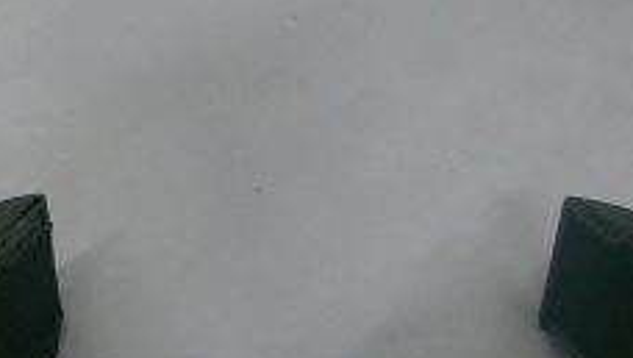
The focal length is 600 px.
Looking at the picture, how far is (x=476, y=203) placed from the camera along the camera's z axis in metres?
0.11

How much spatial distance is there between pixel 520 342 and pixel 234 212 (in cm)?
5.4

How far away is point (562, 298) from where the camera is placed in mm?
92

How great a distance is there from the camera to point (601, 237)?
0.263 ft

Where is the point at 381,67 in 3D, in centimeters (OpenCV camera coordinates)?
(1.3, -2.3, 12.9)

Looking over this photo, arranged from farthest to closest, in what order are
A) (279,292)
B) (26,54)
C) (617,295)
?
(26,54)
(279,292)
(617,295)

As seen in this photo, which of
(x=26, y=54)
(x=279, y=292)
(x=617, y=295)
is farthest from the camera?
(x=26, y=54)

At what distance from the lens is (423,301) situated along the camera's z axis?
10.4 cm

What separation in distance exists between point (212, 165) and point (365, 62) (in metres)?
0.04

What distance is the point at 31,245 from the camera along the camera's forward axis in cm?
7.7

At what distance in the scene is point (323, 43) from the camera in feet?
0.43

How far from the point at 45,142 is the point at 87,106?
11 mm

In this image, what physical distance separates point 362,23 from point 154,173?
5.6cm

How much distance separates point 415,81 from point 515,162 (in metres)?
0.03

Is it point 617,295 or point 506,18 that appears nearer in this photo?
point 617,295

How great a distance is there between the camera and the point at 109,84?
0.12 meters

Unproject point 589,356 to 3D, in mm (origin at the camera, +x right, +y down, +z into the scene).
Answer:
(37, 24, 83)

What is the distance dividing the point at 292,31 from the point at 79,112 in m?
0.05

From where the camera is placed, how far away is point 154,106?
0.12 metres

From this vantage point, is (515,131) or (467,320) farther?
(515,131)

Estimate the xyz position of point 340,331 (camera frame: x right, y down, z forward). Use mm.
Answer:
(4, 26, 100)

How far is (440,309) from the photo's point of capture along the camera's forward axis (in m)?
0.10

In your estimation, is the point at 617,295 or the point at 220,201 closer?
the point at 617,295
